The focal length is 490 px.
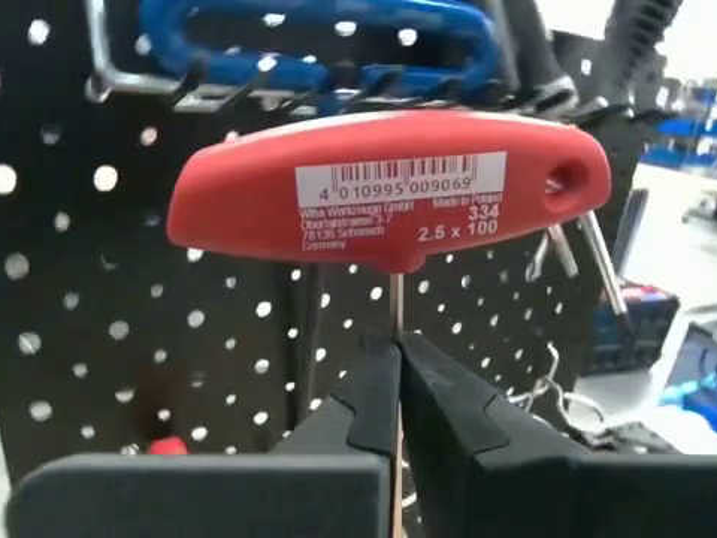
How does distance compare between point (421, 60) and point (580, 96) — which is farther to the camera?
point (580, 96)

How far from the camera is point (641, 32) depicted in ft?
0.638

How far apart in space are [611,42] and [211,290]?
0.189 meters

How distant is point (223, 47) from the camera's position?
0.135 meters

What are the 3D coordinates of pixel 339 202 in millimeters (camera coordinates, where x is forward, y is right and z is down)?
(81, -3, -11)

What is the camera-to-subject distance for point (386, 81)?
145 millimetres

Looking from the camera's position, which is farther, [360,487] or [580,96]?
[580,96]

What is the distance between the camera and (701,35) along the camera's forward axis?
406.6 cm

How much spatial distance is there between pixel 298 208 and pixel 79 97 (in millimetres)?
93

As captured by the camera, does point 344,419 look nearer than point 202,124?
Yes

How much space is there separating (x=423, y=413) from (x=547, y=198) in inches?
1.84

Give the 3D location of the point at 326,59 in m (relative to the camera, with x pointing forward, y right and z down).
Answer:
(0.146, -0.010, -0.063)

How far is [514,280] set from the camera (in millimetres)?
253

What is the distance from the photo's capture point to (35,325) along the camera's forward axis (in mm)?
148

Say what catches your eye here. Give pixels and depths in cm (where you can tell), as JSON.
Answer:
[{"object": "red T-handle key", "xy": [390, 195], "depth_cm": 8.1}, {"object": "blue T-handle key", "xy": [384, 9]}]

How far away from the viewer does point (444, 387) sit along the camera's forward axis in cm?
7.8

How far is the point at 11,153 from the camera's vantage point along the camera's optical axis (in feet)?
0.426

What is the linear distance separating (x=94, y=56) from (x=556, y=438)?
136 millimetres
